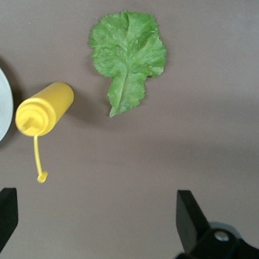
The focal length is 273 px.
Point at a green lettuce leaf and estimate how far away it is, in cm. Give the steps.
Location: (128, 57)
Edge pixels: (115, 13), (142, 99)
Apparent size = √((142 − 115)² + (99 − 13)²) = 90 px
Actual size ≈ 14.0 cm
Depth = focal length × actual size ÷ apparent size = 273 × 14.0 ÷ 90 = 42.5 cm
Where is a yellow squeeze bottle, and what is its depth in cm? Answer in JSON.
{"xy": [45, 108], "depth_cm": 31.6}
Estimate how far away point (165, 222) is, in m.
0.497
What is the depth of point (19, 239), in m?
0.518
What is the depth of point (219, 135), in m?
0.459
